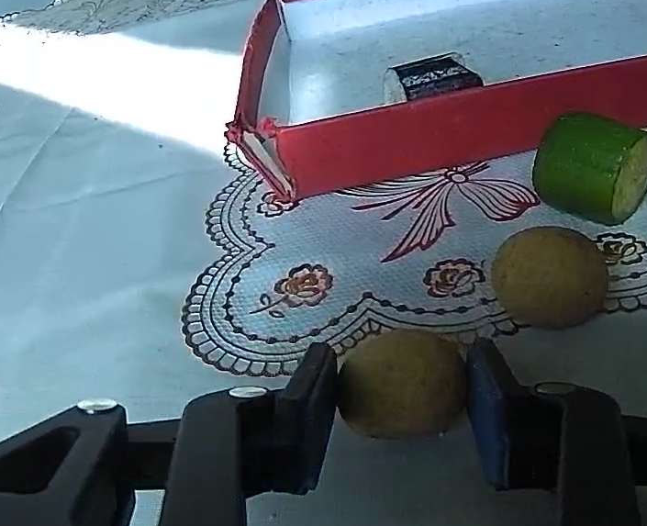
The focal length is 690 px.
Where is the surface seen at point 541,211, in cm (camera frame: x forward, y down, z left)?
(21.8, -1.6, -7.2)

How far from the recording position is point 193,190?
10.90 inches

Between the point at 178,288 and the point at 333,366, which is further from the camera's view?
the point at 178,288

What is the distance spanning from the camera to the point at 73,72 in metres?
0.452

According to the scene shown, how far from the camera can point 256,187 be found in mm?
268

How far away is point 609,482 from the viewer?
7.5cm

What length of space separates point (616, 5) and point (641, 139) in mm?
197

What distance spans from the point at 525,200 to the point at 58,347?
0.163m

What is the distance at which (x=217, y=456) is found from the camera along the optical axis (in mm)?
88

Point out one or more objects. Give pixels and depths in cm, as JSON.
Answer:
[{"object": "small brown round fruit", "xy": [401, 386], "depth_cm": 14.0}]

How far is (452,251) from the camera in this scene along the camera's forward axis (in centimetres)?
21.3

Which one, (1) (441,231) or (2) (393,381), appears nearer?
(2) (393,381)

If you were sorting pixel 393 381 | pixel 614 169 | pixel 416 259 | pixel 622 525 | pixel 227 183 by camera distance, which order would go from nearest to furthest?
1. pixel 622 525
2. pixel 393 381
3. pixel 614 169
4. pixel 416 259
5. pixel 227 183

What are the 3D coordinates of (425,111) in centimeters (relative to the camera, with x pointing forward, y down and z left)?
(22.6, -5.1, -3.4)

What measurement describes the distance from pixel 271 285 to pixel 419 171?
71 millimetres

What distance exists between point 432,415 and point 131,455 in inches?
2.62

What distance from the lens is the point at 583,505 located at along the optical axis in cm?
7.1

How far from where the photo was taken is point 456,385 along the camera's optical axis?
142mm
